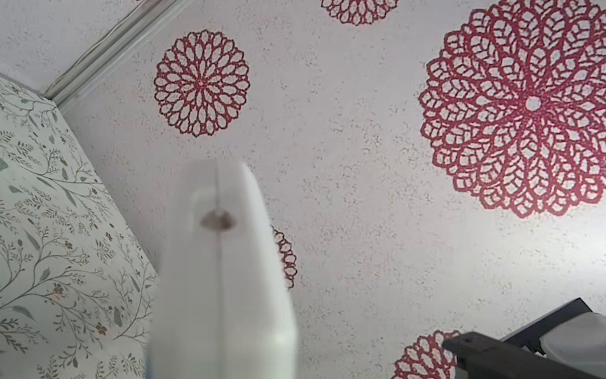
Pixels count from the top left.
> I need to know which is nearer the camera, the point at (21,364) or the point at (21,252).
The point at (21,364).
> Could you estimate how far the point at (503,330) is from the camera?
About 763 mm.
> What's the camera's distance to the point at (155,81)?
About 822 mm.
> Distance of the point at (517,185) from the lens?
About 771 mm.
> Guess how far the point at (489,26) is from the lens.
About 787 mm.
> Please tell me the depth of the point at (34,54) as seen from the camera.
About 698 mm.
